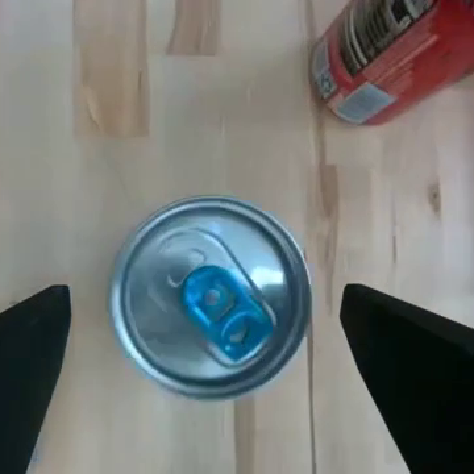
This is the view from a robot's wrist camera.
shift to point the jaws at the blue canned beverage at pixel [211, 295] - Left 2 mm, up 3 mm.
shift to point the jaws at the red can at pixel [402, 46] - Right 84 mm, up 67 mm.
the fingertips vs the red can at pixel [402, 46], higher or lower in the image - Lower.
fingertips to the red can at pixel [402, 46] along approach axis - 98 mm.
